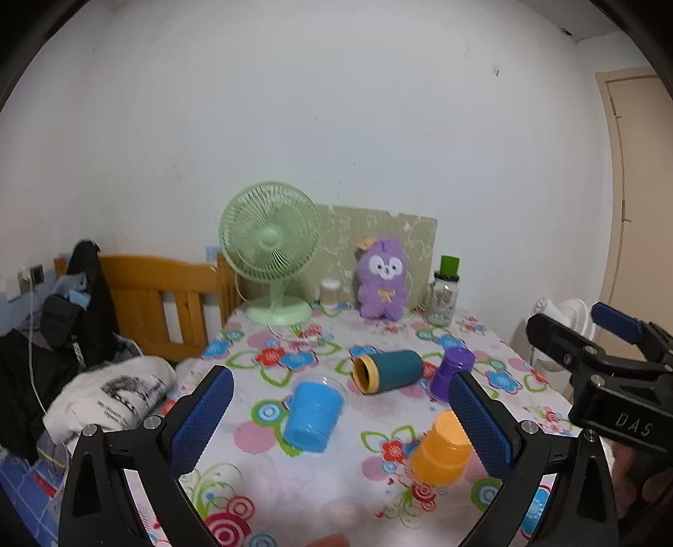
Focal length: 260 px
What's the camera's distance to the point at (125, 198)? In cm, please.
61.2 cm

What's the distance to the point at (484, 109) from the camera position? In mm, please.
602 mm

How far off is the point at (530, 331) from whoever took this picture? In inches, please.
4.6 in

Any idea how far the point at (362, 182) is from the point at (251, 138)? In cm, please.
34.7 cm

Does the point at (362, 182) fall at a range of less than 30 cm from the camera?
nope

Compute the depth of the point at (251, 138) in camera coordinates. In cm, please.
60.9 cm

